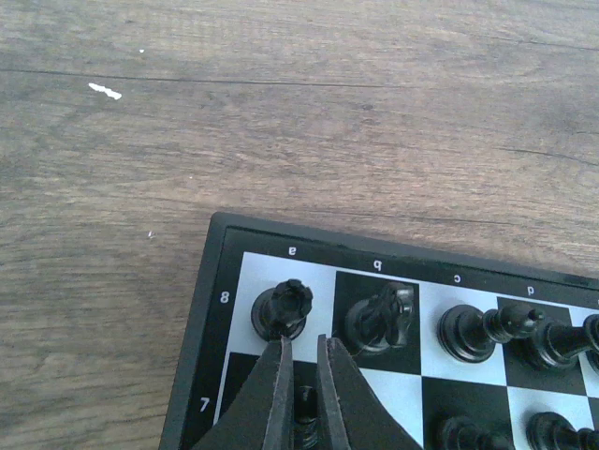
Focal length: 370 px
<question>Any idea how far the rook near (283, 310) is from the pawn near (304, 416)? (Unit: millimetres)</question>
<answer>34 millimetres</answer>
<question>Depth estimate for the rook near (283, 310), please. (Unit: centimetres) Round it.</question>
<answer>9 centimetres</answer>
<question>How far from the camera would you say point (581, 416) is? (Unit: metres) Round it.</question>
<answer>0.13 metres</answer>
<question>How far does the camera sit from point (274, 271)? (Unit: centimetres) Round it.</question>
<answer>13 centimetres</answer>
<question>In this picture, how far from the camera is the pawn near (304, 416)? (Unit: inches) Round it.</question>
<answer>4 inches</answer>
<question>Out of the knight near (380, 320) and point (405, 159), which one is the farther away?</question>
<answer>point (405, 159)</answer>
